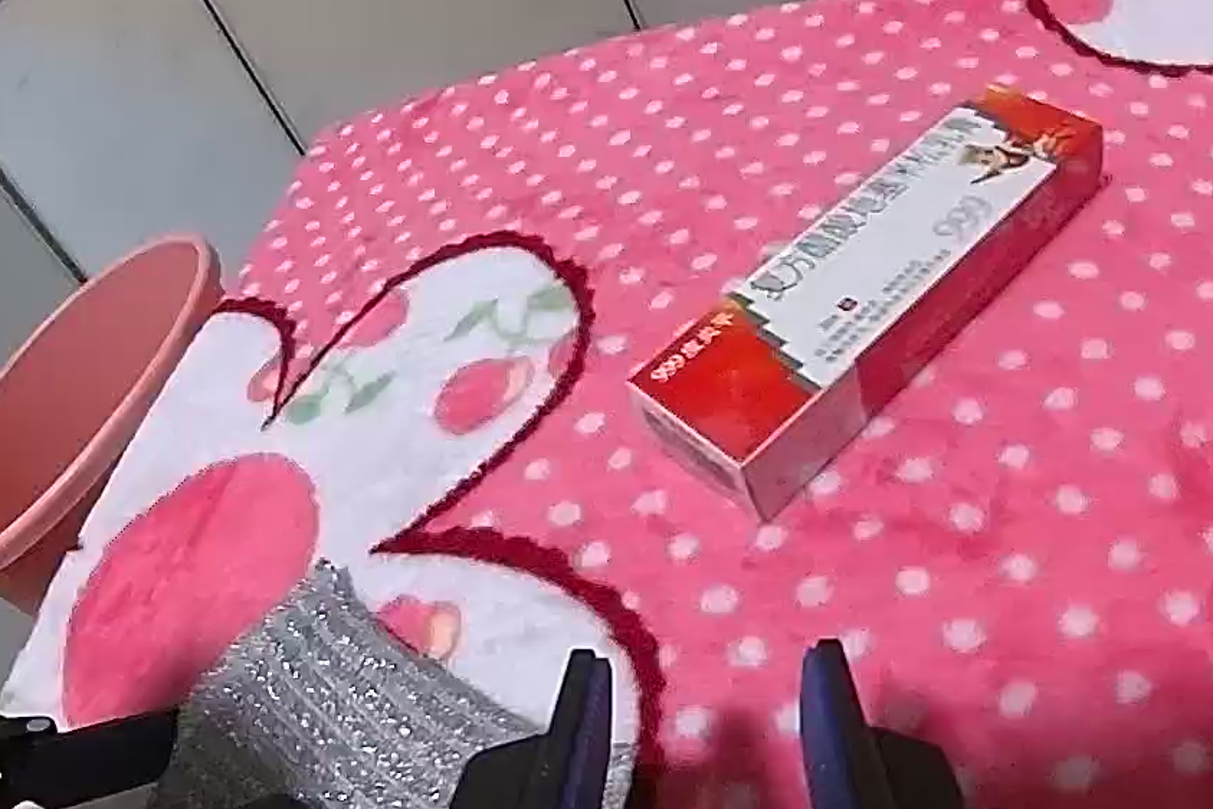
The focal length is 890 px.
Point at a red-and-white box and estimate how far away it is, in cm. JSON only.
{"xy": [815, 343], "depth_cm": 18.7}
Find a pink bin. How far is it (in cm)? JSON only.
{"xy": [23, 472], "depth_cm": 41.6}
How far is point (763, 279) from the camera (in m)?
0.204
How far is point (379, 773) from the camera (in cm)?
17.5
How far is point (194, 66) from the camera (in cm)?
77.7
